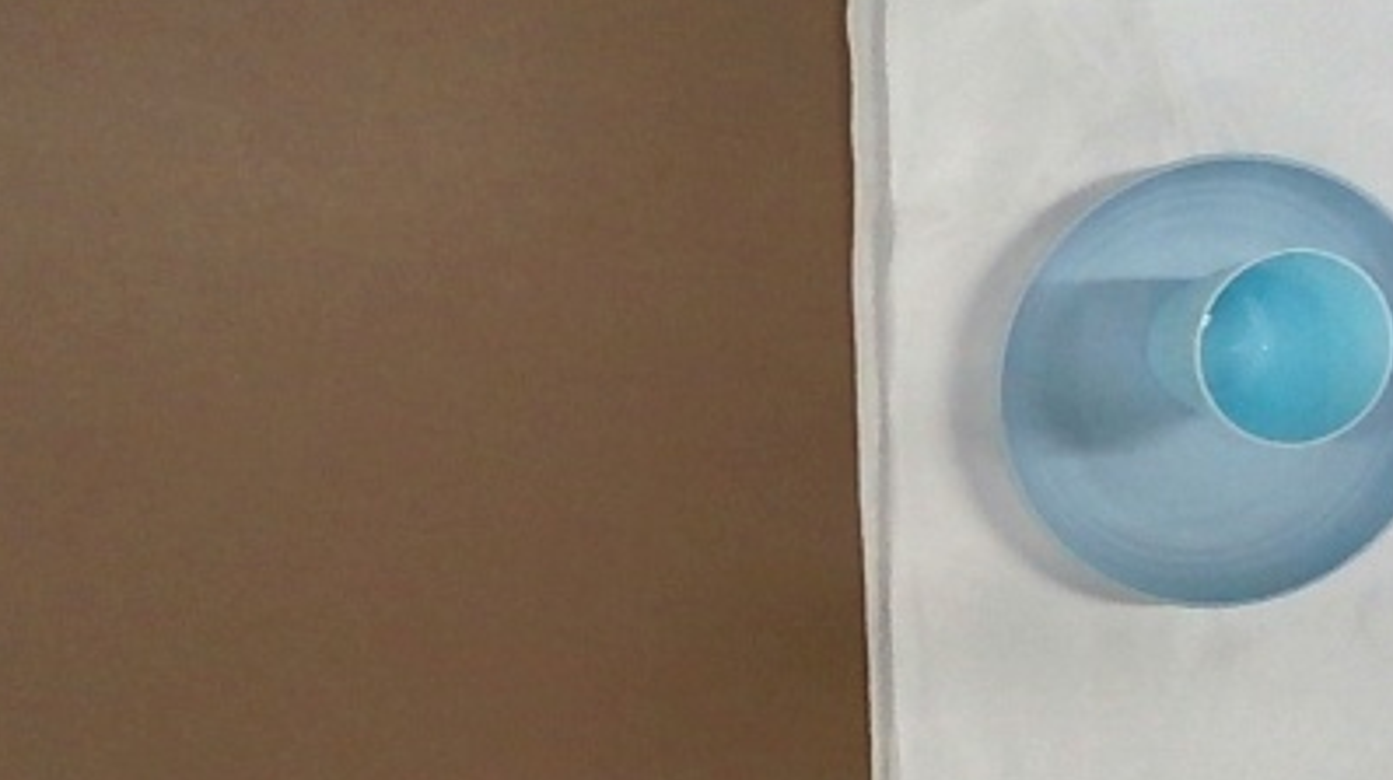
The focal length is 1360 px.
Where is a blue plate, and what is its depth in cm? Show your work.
Location: (1195, 512)
Edges: (1226, 159), (1226, 603)
Size in pixels = 603 - 159 = 444 px
Real size ≈ 19.9 cm
Distance from the camera = focal length * real size / size in pixels = 1360 * 19.9 / 444 = 61.0 cm
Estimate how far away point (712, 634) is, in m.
0.640
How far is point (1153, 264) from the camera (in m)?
0.601
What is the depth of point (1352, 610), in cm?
62.8
